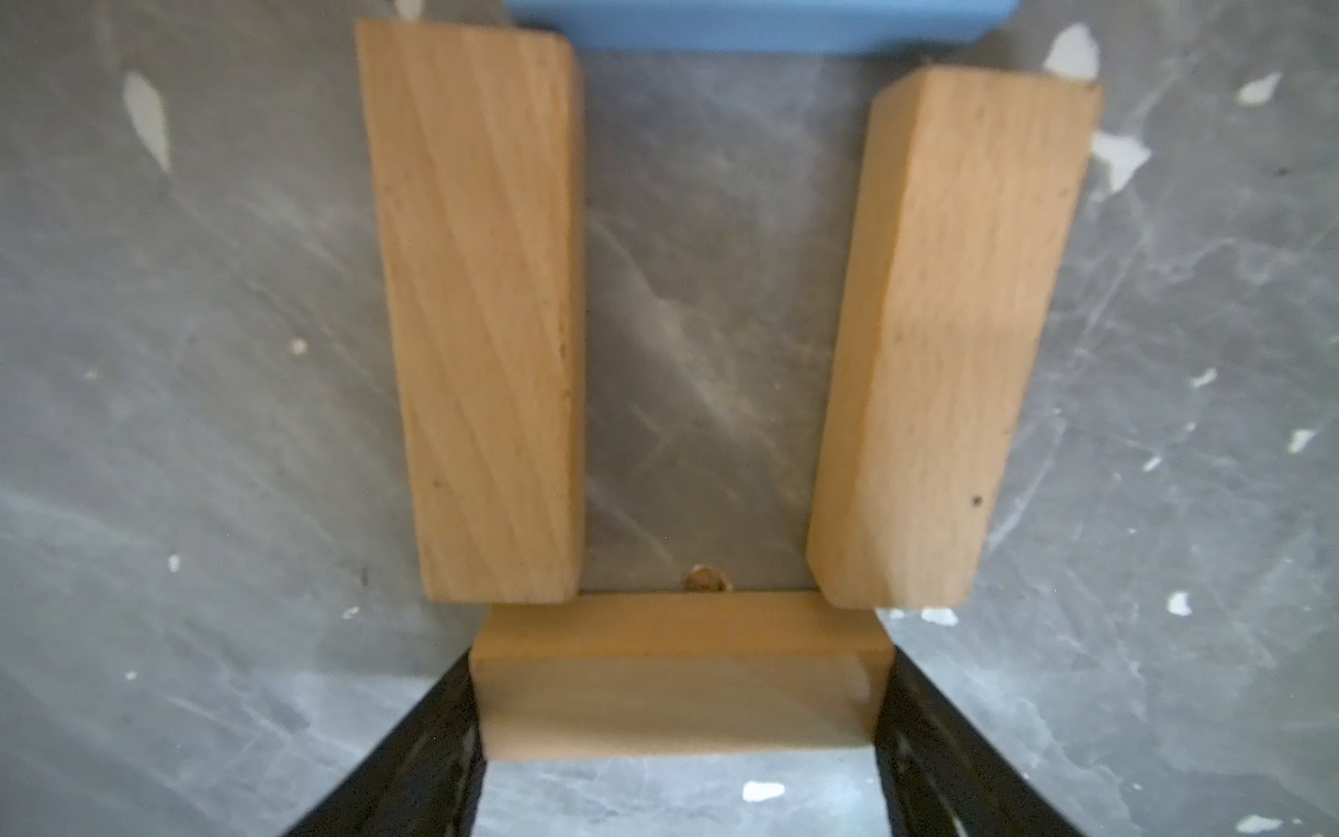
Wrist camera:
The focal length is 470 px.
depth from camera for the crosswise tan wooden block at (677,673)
Around 8.0 cm
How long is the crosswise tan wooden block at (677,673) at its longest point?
Around 7.3 cm
